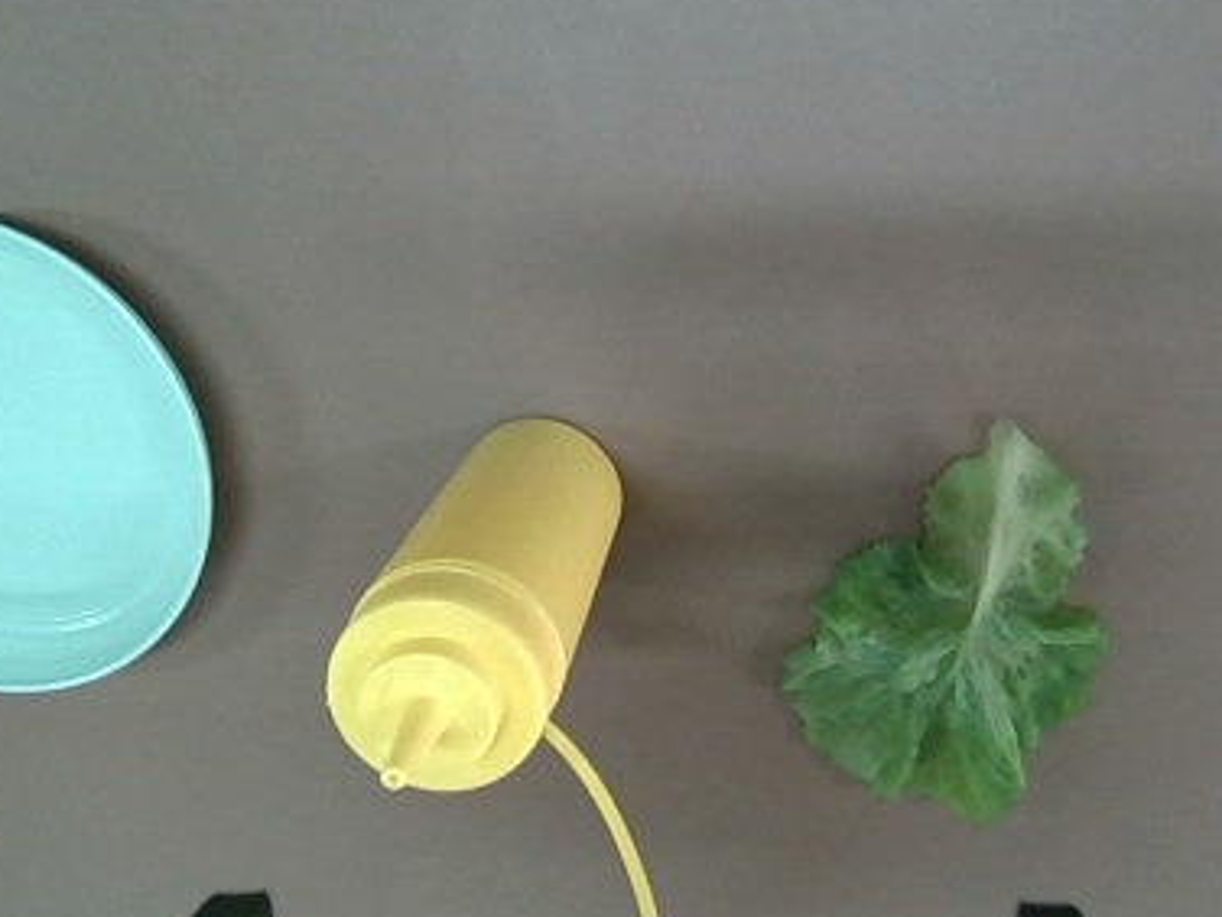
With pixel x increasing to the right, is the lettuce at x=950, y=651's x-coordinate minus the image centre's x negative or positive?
positive
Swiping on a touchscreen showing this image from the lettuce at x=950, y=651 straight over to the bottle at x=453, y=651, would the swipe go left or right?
left
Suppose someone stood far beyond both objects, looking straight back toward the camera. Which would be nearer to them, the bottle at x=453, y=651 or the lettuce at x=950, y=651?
the lettuce
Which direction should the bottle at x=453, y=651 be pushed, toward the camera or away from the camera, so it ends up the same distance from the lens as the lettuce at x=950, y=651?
away from the camera
